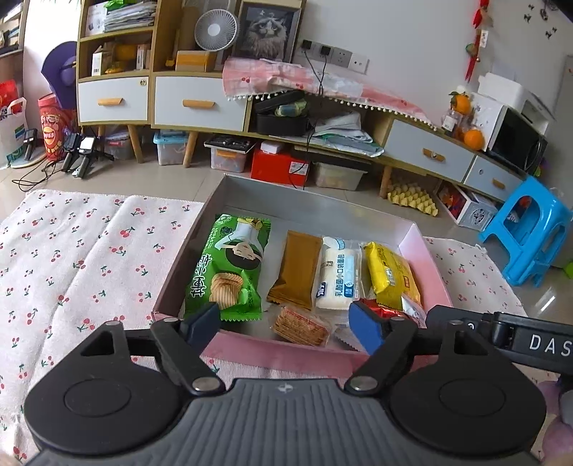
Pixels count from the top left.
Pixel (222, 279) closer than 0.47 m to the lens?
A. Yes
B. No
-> A
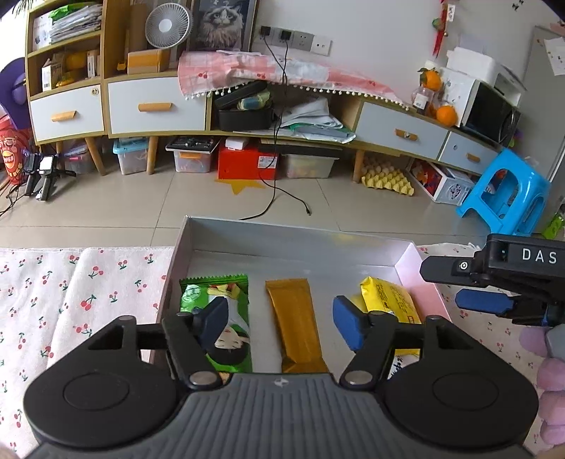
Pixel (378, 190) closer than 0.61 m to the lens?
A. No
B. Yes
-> A
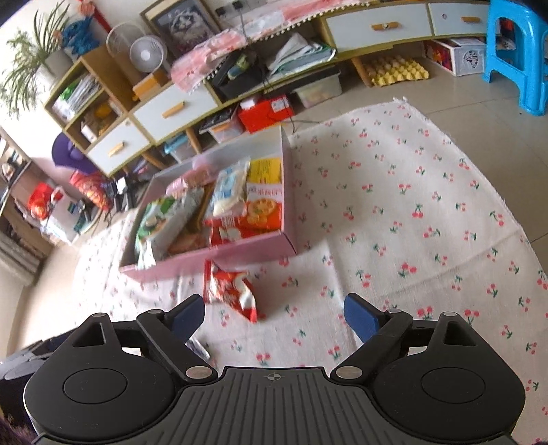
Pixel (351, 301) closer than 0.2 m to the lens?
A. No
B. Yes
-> B
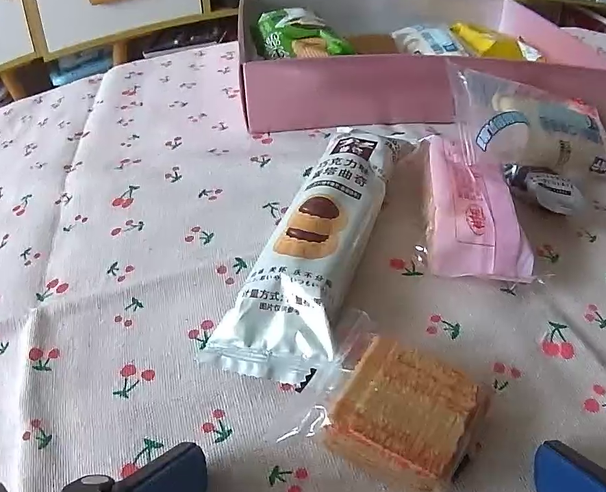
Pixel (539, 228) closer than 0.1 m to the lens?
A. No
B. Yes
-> A
